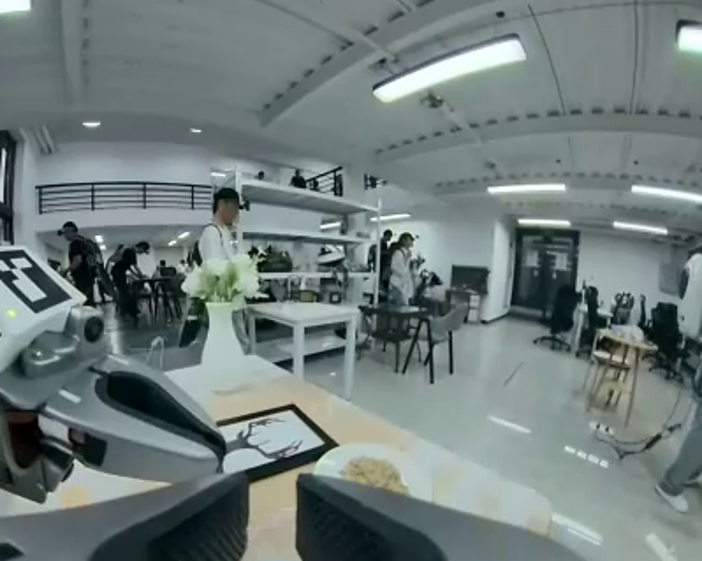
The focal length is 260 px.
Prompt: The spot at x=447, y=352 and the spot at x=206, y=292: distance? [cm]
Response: My estimate is 366.3 centimeters.

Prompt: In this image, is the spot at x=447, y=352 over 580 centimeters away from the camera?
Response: No.

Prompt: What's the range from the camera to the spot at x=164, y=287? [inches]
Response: Estimated at 138.1 inches.

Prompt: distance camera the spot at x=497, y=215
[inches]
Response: Somewhere near 218.8 inches.

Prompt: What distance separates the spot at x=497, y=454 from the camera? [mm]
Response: Depth: 1474 millimeters.

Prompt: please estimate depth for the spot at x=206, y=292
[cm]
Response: Somewhere near 51.1 centimeters.

